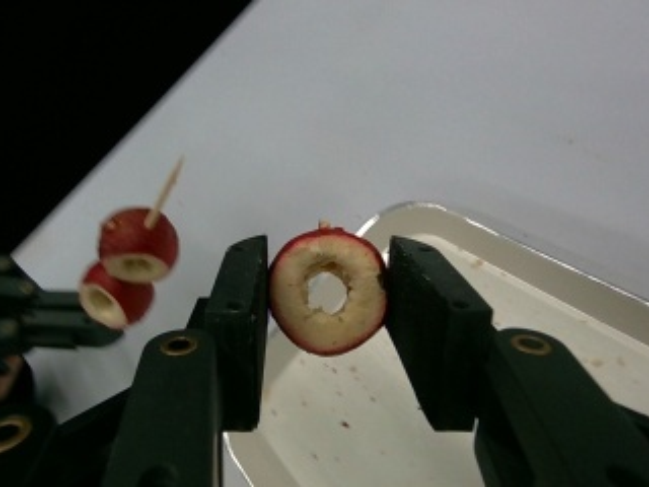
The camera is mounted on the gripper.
nearer to lens (pixel (276, 352) / pixel (364, 285))	Pixel (364, 285)
pixel (528, 238) → the shallow white tray at pixel (574, 295) length	37 mm
d(pixel (364, 285), pixel (447, 447))	113 mm
pixel (232, 262) distance to camera	91 mm
distance pixel (169, 230) to pixel (276, 352)	86 mm
viewer distance to the shallow white tray at pixel (574, 295)	176 mm
camera range gap pixel (528, 238) over pixel (169, 230)	34 mm
